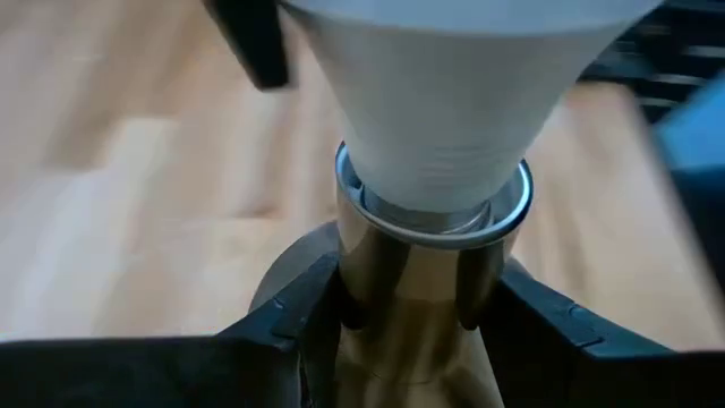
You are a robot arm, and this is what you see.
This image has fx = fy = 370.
please estimate depth for the socket seen at (429, 204)

6.3 centimeters.

Relative to the camera, is the spot at (603, 91) nearer than the spot at (57, 49)?

Nope.

Relative to the camera, is the spot at (131, 235) nearer than the spot at (364, 164)?

Nope.

Using depth, how far is the socket seen at (429, 204) from the spot at (57, 49)?

38.9 centimeters.

